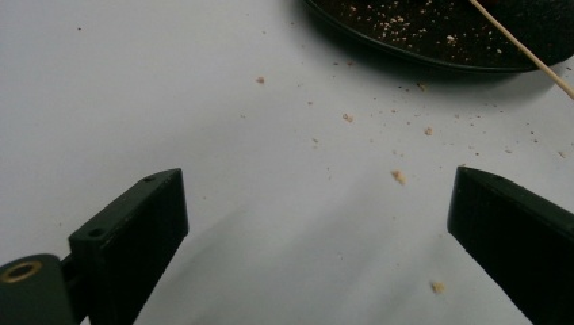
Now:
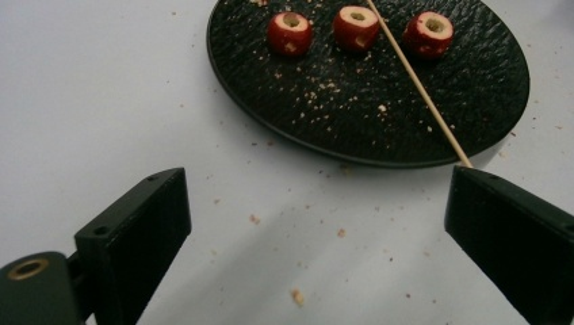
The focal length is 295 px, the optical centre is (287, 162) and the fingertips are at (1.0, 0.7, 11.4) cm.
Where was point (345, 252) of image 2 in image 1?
[435, 146]
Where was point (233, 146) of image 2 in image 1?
[317, 64]
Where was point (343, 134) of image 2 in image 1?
[423, 50]
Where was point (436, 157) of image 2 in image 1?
[514, 66]
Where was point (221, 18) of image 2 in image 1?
out of view
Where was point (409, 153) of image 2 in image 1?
[488, 63]
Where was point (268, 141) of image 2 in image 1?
[349, 62]
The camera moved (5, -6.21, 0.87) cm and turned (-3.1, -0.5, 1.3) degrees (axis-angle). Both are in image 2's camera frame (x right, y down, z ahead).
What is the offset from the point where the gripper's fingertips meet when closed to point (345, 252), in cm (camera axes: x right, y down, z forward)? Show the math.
In image 1: (435, 146)
Lens distortion: small
Corrected for the turn = (435, 146) rotated by (3.1, 0.5, -1.3) degrees = (438, 126)
Disparity in y = 126 - 252 = -126 px
Pixels from centre = 126 - 162 = -36 px
Depth = (focal length * move down - pixels from centre * move ahead) / disparity = (295 * (-6.21) - (-36) * 0.87) / (-126) = (-1831.95 - (-31.32)) / (-126) = -1800.63 / (-126) = 14.3 cm
Right of the camera = (x - centre x) * depth / focal length = (345 - 287) * 14.3 / 295 = 2.8 cm
Down from the camera = (y - centre y) * depth / focal length = (252 - 162) * 14.3 / 295 = 4.4 cm
From the fingertips = (right, down, depth) - fingertips = (2.8, 4.4, 14.3) - (1.0, 0.7, 11.4) = (1.8, 3.7, 2.9) cm
Between the fingers? no
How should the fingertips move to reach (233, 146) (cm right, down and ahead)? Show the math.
In image 1: (317, 64)
Lens distortion: small
Corrected for the turn = (317, 64) rotated by (3.1, 0.5, -1.3) degrees = (318, 45)
Disparity in y = 45 - 146 = -101 px
Pixels from centre = 45 - 162 = -117 px
Depth = (focal length * move down - pixels from centre * move ahead) / disparity = (295 * (-6.21) - (-117) * 0.87) / (-101) = (-1831.95 - (-101.79)) / (-101) = -1730.16 / (-101) = 17.1 cm
Right of the camera = (x - centre x) * depth / focal length = (233 - 287) * 17.1 / 295 = -3.1 cm
Down from the camera = (y - centre y) * depth / focal length = (146 - 162) * 17.1 / 295 = -0.9 cm
From the fingertips = (right, down, depth) - fingertips = (-3.1, -0.9, 17.1) - (1.0, 0.7, 11.4) = (-4.1, -1.6, 5.7) cm
Between the fingers? no
